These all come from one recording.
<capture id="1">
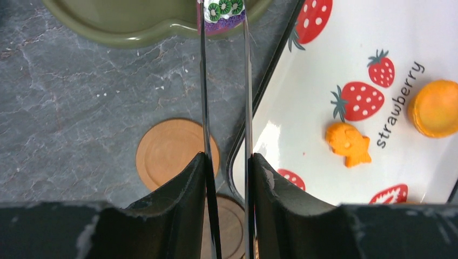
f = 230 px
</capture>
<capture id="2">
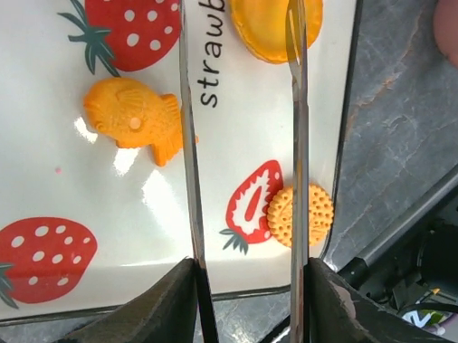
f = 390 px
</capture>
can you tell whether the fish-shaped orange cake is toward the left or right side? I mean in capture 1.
Right
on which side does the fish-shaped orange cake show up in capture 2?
Left
